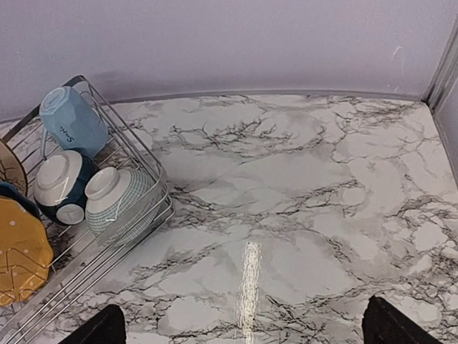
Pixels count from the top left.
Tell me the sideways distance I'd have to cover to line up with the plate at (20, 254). left by 29.5 cm
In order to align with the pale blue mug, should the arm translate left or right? left
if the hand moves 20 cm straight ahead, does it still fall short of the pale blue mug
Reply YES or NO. YES
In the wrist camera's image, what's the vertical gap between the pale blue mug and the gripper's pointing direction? up by 2.0 cm
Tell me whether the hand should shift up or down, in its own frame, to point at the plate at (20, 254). down
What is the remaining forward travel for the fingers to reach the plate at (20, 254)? 15.5 cm
